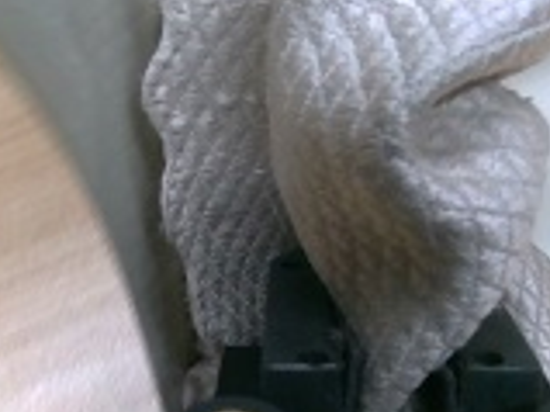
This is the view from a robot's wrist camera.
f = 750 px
Q1. distance camera the surface at column 364, row 375
A1. 0.081 metres

Q2. What's the depth to the surface at column 409, row 212?
A2. 0.076 metres

Q3. Please tell me the depth of the surface at column 371, row 185 as seen from the camera.
A3. 0.077 metres

Q4. Let me know the depth of the surface at column 333, row 84.
A4. 0.076 metres

